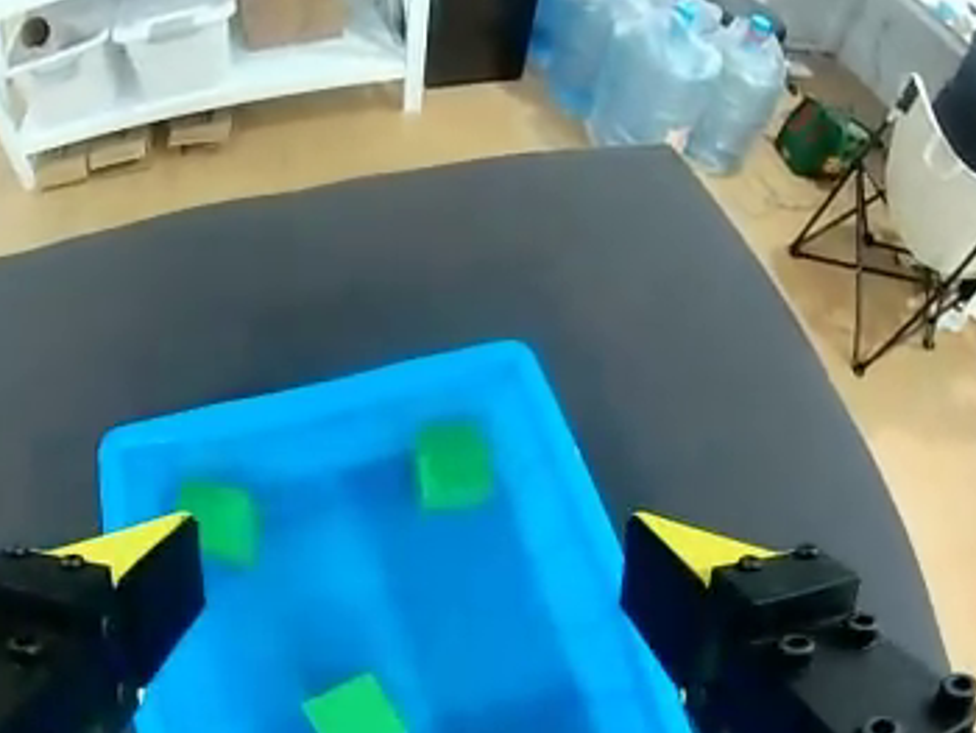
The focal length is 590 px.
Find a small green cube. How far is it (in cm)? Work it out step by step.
Pixel: (455, 477)
Opposite edges: (454, 422), (454, 508)
Span in the image = 508 - 422 = 86 px
True span ≈ 3.7 cm
Depth = focal length · true span / span in the image = 590 · 3.7 / 86 = 25.4 cm
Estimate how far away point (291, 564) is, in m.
0.235
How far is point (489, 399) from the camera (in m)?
0.241
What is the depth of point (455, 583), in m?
0.237
